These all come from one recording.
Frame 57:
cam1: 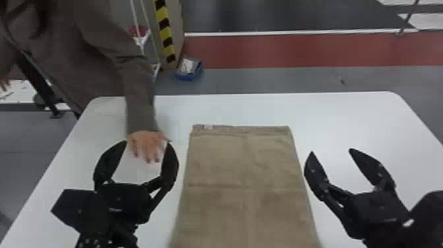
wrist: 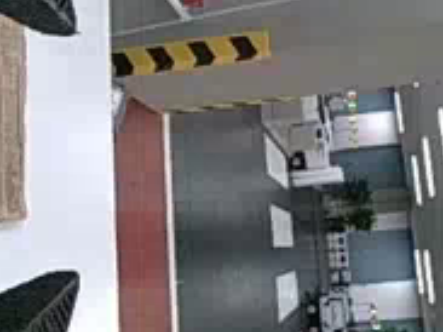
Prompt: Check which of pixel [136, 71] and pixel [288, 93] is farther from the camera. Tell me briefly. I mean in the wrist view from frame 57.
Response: Pixel [288, 93] is further away.

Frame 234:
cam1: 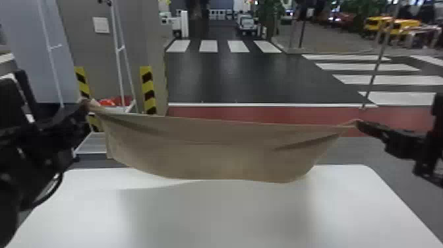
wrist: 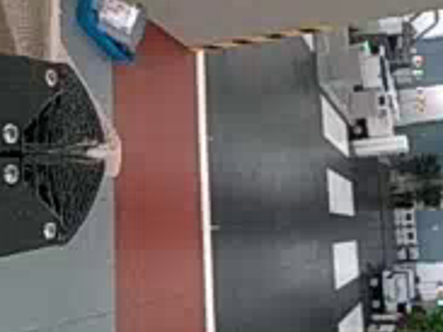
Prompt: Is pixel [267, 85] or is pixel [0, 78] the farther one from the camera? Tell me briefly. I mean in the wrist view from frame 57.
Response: The more distant is pixel [267, 85].

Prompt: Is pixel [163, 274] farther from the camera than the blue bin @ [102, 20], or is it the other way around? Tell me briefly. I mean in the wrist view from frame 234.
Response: Probably pixel [163, 274].

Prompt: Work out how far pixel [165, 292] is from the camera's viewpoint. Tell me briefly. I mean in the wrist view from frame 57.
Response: Roughly 305 cm from the viewpoint.

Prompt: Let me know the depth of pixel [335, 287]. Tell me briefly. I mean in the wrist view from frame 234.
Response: 622 cm or so.

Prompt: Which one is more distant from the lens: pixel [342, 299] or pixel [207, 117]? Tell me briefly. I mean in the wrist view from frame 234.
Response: That would be pixel [342, 299].

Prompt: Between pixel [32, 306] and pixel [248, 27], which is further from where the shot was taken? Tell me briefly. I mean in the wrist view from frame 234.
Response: I think pixel [248, 27].

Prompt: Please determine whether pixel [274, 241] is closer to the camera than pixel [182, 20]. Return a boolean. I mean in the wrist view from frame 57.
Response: false

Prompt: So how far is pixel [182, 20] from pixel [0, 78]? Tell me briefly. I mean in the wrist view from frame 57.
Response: Close to 187 cm.

